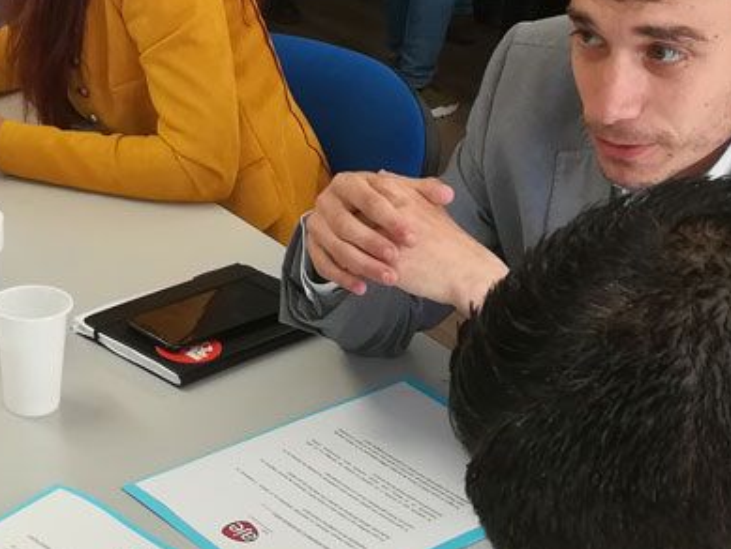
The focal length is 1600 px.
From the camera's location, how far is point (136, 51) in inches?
86.9

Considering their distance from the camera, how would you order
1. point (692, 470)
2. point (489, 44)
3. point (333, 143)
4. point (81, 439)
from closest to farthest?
point (692, 470) < point (81, 439) < point (333, 143) < point (489, 44)

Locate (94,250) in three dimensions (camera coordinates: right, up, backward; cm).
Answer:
(-33, 3, -192)

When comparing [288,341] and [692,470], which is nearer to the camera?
[692,470]

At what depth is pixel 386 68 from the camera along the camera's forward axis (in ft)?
7.64

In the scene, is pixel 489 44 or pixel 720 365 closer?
pixel 720 365

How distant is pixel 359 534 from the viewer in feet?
4.53

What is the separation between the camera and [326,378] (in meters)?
1.64

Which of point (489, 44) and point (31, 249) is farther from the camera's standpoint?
point (489, 44)

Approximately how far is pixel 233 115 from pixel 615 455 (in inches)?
54.0

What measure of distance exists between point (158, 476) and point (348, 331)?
292 mm

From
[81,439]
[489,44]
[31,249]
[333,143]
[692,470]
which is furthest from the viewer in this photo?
[489,44]

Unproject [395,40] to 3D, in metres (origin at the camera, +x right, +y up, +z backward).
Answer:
(0.10, 0.75, -5.13)

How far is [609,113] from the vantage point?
1.62 meters

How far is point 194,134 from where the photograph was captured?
2.05 m

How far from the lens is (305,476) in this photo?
1.46m

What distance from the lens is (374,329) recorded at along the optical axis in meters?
1.64

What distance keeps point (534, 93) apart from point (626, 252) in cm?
102

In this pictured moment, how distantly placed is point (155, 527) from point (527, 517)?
64 centimetres

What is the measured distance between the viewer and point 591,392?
30.8 inches

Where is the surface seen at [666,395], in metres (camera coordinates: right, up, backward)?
(0.14, -0.06, -0.76)

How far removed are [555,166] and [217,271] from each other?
40 centimetres

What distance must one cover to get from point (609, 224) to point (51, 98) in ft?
5.08
